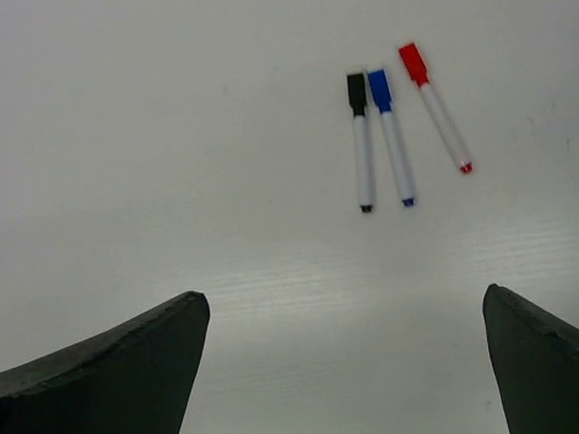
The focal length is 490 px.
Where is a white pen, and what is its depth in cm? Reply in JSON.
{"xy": [379, 86], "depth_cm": 35.8}
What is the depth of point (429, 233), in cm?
34.9
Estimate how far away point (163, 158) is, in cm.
39.1
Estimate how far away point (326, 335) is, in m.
0.353
